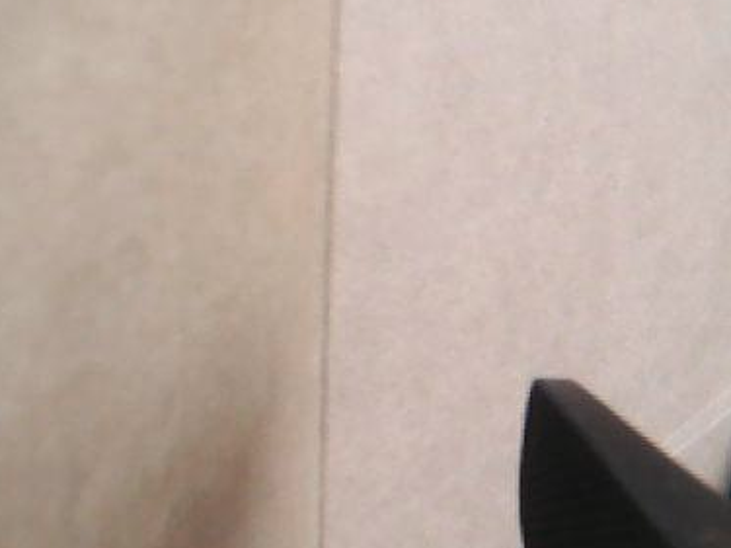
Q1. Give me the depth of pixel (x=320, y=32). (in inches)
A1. 5.6 in.

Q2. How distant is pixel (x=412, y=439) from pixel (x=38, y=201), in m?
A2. 0.096 m.

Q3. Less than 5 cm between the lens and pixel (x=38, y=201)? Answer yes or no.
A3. No.

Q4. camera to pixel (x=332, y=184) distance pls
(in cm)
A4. 15.2 cm.

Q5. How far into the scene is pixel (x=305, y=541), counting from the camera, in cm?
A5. 17.1 cm.

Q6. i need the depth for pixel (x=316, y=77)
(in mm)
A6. 143 mm.

